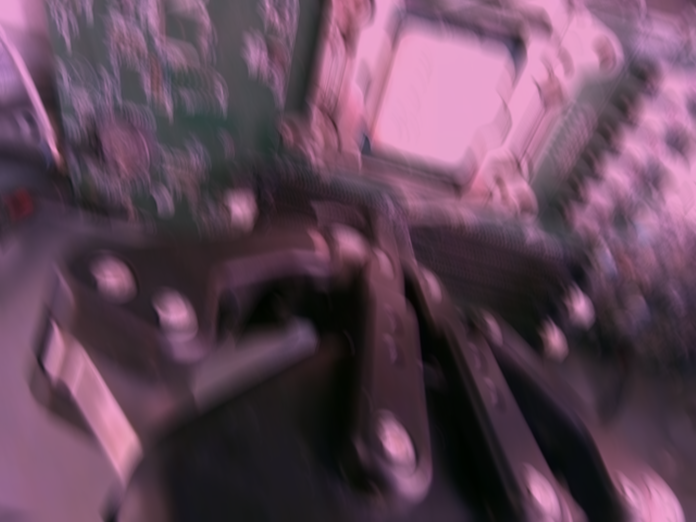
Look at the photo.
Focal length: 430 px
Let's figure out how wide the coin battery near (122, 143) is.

0.023 meters

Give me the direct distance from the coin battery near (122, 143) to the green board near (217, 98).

0.045 meters

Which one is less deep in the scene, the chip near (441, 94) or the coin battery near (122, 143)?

the chip

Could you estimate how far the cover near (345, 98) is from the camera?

0.149 meters

